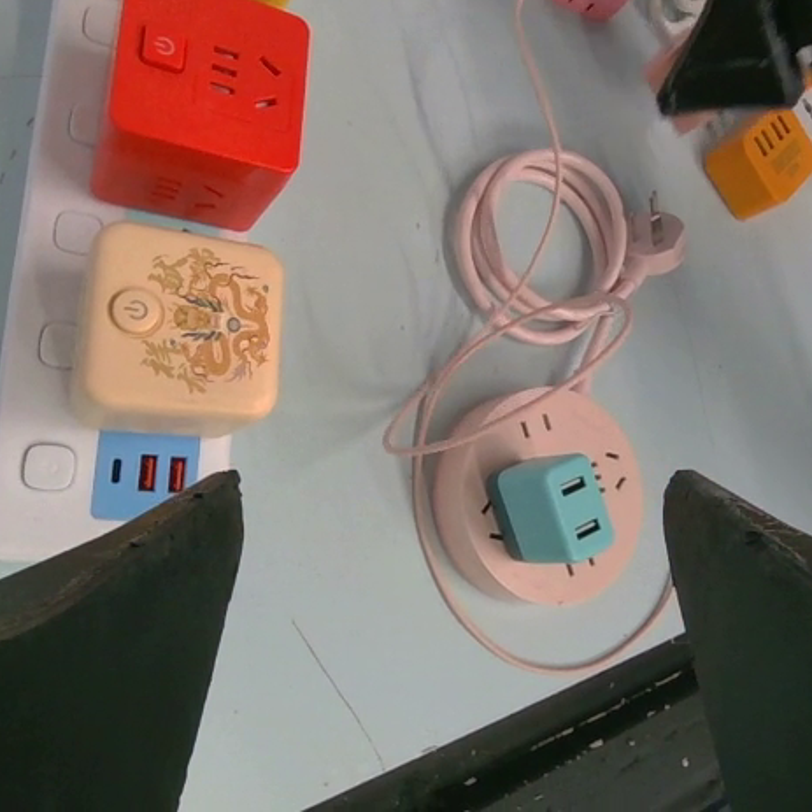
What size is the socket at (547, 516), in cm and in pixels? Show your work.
Actual span: about 9.0 cm
Opposite edges: (501, 427), (589, 598)
Span in the image = sqrt((589 - 501)^2 + (598 - 427)^2) = 192 px
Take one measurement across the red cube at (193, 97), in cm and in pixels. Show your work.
Actual span: about 5.8 cm
Opposite edges: (111, 82), (303, 118)
Span in the image = sqrt((303 - 111)^2 + (118 - 82)^2) = 195 px
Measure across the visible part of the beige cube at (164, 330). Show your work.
Actual span: about 5.6 cm
Opposite edges: (80, 322), (279, 342)
Span in the image = sqrt((279 - 80)^2 + (342 - 322)^2) = 200 px
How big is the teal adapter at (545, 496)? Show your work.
Actual span: about 4.1 cm
Opposite edges: (534, 460), (566, 562)
Span in the image = sqrt((566 - 534)^2 + (562 - 460)^2) = 107 px
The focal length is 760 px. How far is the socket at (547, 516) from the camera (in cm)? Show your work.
Depth = focal length * actual span / span in the image = 760 * 9.0 / 192 = 35.6 cm
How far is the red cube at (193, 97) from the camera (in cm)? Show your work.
Depth = focal length * actual span / span in the image = 760 * 5.8 / 195 = 22.6 cm
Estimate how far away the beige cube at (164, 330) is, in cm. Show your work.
Depth = focal length * actual span / span in the image = 760 * 5.6 / 200 = 21.3 cm
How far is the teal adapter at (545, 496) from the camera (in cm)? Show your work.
Depth = focal length * actual span / span in the image = 760 * 4.1 / 107 = 29.1 cm
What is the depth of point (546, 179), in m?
0.407
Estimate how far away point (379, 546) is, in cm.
33.3
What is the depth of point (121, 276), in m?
0.216
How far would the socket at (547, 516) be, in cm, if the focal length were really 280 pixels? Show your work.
Depth = focal length * actual span / span in the image = 280 * 9.0 / 192 = 13.1 cm
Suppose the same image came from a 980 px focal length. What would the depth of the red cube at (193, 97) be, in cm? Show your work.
Depth = focal length * actual span / span in the image = 980 * 5.8 / 195 = 29.1 cm
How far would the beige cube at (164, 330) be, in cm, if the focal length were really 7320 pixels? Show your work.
Depth = focal length * actual span / span in the image = 7320 * 5.6 / 200 = 205.0 cm
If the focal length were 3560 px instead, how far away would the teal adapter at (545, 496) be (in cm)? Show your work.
Depth = focal length * actual span / span in the image = 3560 * 4.1 / 107 = 136.4 cm
